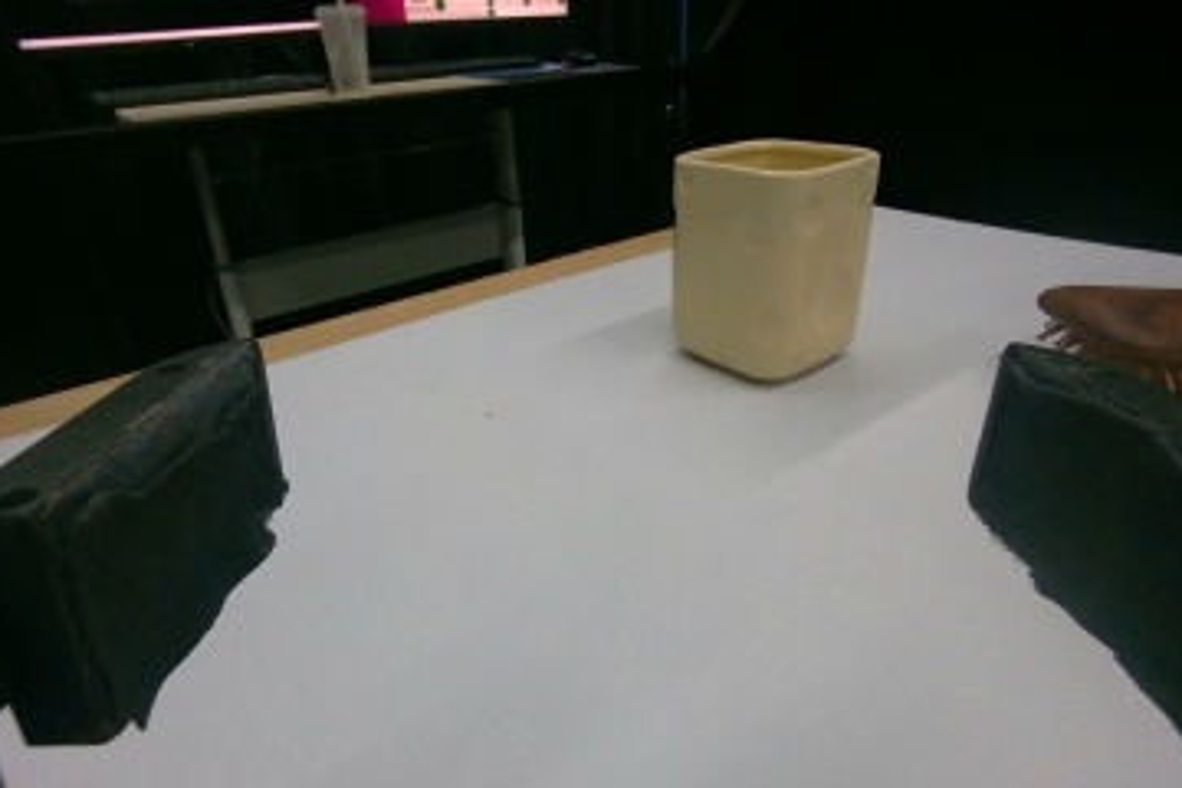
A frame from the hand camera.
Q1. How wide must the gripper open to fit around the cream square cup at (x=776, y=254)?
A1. Approximately 3.9 inches

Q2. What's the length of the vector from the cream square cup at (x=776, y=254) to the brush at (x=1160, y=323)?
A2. Approximately 8.0 inches

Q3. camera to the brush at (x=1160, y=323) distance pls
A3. Approximately 14.0 inches

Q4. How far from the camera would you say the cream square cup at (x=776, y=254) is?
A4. Approximately 13.3 inches

